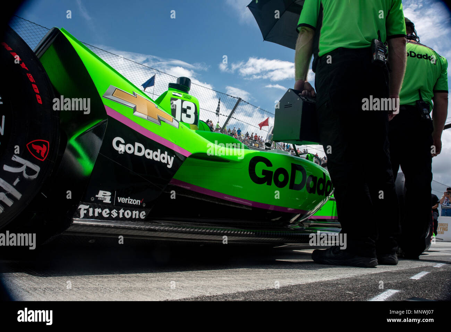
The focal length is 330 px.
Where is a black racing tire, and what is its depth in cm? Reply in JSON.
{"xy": [401, 207], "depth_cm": 247.6}
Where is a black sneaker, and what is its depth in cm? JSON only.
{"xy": [342, 258], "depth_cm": 162.2}
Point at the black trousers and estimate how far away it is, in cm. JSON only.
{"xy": [358, 149], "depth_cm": 162.6}
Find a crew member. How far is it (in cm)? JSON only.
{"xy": [419, 137], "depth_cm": 214.4}
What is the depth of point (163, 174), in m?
1.462
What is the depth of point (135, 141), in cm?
136.8
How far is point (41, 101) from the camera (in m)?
1.128
